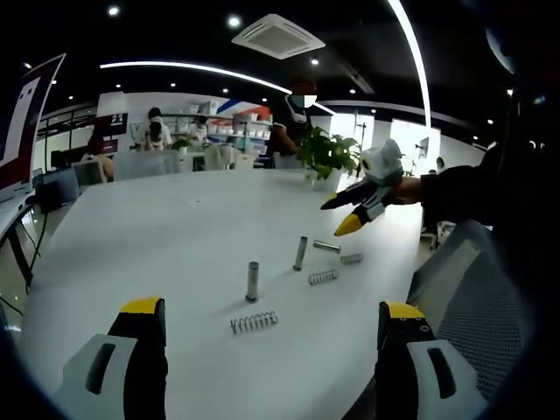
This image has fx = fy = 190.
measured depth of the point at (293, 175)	134 centimetres
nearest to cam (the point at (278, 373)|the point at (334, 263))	the point at (278, 373)
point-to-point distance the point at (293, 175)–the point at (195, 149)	244 centimetres
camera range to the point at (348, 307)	22 centimetres
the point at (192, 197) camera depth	60 centimetres
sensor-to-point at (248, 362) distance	14 centimetres
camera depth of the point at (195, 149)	295 centimetres
